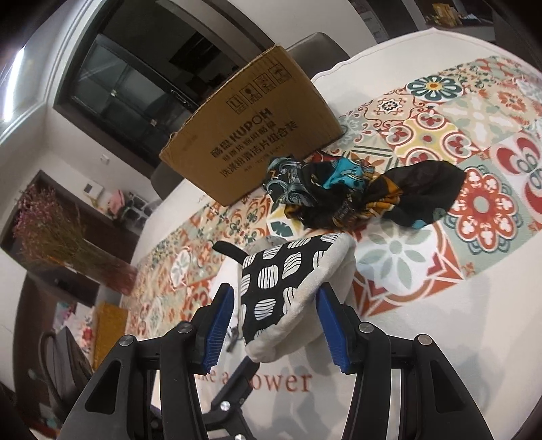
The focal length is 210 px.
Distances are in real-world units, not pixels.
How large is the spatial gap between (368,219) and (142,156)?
208.9 cm

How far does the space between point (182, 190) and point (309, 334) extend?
0.694 meters

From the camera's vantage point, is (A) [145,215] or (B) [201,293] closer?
(B) [201,293]

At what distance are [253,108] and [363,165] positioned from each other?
15.5 cm

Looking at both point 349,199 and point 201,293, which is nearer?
point 349,199

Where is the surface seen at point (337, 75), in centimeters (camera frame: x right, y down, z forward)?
(15.3, -38.3, 38.4)

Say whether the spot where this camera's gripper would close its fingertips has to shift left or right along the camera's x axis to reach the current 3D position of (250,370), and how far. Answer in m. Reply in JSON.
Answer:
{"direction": "left", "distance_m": 0.019}

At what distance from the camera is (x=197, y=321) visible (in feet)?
0.281

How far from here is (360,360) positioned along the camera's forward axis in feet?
0.208

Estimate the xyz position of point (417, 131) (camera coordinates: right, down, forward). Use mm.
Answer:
(168, -120, 181)

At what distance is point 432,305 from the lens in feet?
0.367

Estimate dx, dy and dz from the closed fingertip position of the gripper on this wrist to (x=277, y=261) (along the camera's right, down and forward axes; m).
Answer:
(0.001, -0.017, 0.016)

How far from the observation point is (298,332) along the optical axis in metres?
0.127

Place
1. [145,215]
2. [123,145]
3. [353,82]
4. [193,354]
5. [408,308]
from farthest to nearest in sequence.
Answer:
[145,215] > [123,145] > [353,82] > [408,308] > [193,354]

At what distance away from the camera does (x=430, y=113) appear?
17.4 cm

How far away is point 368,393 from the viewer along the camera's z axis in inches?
1.78

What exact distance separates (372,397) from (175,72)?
4.057 m

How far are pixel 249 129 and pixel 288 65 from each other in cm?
9.8

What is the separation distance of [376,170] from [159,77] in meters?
1.669

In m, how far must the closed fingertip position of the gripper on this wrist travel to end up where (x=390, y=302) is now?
0.089

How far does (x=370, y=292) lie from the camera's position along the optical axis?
151 mm

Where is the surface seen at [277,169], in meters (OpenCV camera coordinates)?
(0.004, -0.068, 0.215)

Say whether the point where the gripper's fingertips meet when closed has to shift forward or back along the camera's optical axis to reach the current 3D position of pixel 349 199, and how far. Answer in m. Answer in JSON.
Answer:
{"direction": "forward", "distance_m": 0.030}

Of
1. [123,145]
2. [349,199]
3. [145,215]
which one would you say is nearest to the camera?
[349,199]

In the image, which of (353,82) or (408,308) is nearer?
(408,308)

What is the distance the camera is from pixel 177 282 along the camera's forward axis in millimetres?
374

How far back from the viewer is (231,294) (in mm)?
116
